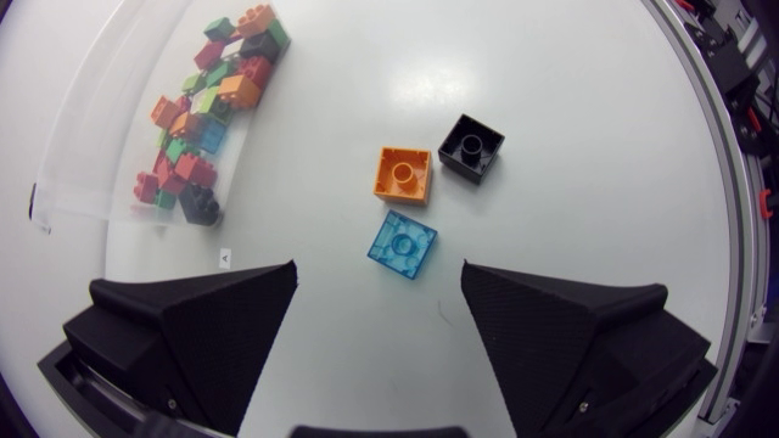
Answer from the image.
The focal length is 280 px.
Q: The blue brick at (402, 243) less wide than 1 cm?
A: no
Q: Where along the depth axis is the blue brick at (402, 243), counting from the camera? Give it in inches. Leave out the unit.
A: 6.3
